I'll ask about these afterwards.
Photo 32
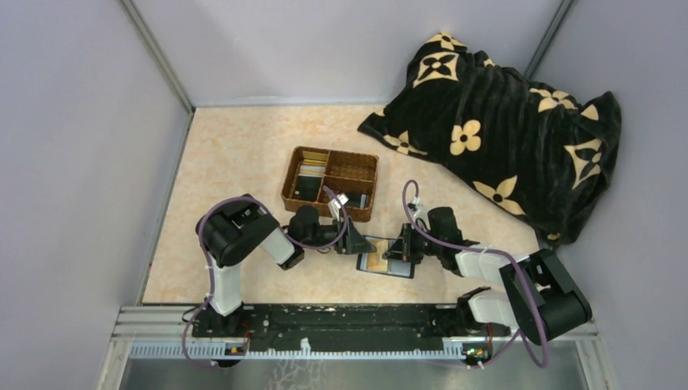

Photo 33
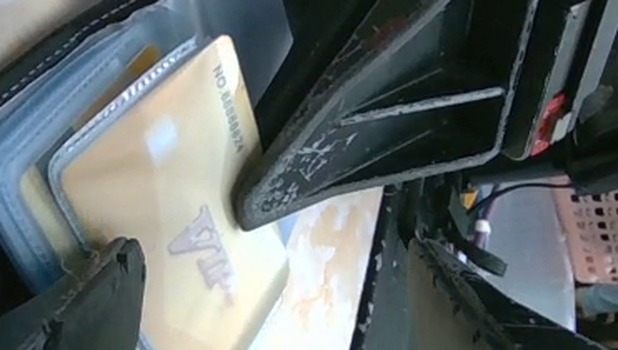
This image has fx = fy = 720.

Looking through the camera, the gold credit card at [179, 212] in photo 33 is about 165 mm away.
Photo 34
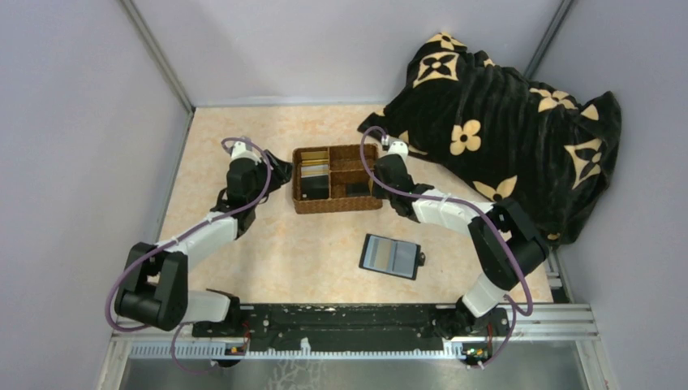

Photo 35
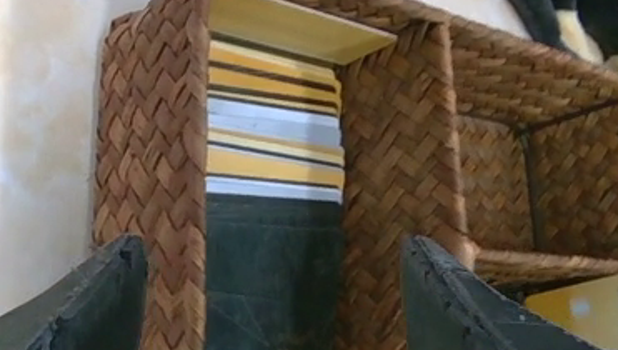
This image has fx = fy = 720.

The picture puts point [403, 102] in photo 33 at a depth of 189 mm.
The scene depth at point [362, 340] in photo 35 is 293 mm.
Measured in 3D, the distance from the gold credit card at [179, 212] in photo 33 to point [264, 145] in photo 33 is 33 mm.
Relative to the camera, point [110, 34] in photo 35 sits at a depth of 272 mm.
